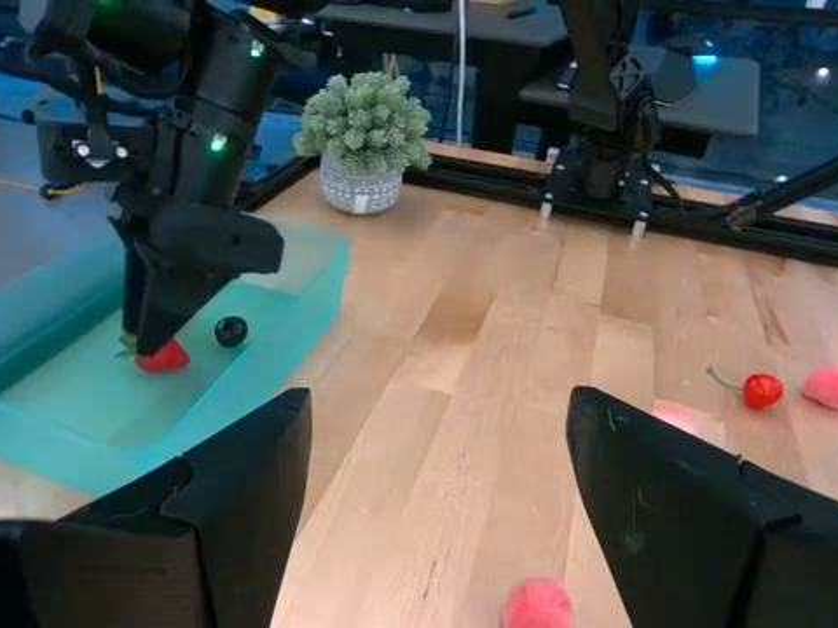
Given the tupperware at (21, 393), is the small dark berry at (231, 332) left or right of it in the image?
Right

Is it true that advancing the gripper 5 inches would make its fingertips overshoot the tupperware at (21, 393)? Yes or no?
No

